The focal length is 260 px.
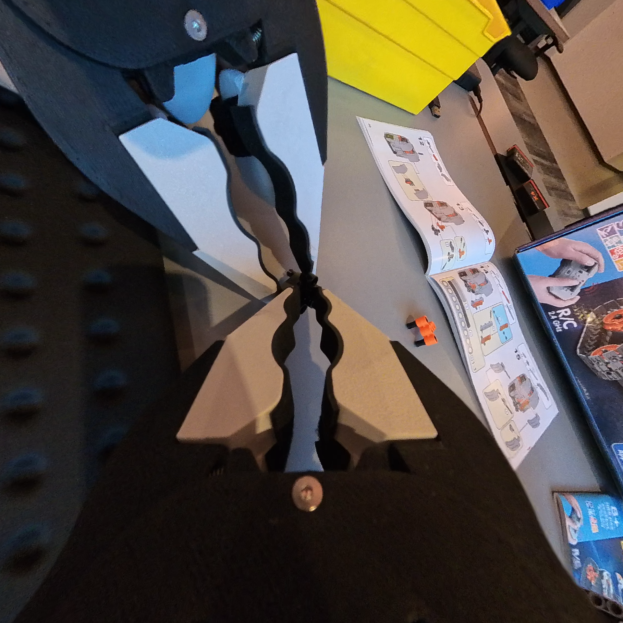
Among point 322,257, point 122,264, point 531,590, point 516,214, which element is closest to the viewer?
point 531,590

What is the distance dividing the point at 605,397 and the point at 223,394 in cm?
38.7

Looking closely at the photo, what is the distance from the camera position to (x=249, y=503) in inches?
1.92

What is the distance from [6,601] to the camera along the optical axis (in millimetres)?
76

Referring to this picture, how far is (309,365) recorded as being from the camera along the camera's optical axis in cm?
16.6

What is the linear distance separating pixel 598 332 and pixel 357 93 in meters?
0.358

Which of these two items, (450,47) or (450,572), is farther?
(450,47)

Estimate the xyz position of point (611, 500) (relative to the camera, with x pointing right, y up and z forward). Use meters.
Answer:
(0.318, -0.200, 0.277)

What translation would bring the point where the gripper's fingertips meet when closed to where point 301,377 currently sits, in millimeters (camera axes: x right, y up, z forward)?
(-4, -54, 8)

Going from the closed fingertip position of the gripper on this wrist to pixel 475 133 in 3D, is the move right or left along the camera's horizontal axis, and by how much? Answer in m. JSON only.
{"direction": "right", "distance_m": 0.265}

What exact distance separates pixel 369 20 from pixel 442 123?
0.651 feet

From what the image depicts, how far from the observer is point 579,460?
28.2cm

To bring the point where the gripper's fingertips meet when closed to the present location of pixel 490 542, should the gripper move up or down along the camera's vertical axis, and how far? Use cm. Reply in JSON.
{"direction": "down", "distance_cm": 5.2}

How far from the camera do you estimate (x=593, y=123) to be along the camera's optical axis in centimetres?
483.9

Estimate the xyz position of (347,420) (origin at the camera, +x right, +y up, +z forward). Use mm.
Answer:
(9, -29, 68)

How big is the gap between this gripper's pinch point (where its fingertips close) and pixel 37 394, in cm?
12.0

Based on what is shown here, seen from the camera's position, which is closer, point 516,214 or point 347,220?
point 347,220

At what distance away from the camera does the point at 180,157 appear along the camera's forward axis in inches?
3.36

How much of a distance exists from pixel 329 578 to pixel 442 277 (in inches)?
10.04

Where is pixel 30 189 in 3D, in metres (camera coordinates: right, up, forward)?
(-0.115, 0.050, 0.107)

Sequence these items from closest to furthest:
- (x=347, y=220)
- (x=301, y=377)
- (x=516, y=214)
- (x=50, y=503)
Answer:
(x=50, y=503)
(x=301, y=377)
(x=347, y=220)
(x=516, y=214)

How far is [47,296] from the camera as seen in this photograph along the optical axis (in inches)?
3.95

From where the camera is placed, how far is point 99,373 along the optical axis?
102mm

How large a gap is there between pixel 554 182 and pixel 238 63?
14.788 ft

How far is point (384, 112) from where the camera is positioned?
0.303 metres

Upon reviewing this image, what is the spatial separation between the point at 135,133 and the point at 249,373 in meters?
0.078

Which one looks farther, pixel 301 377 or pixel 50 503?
pixel 301 377
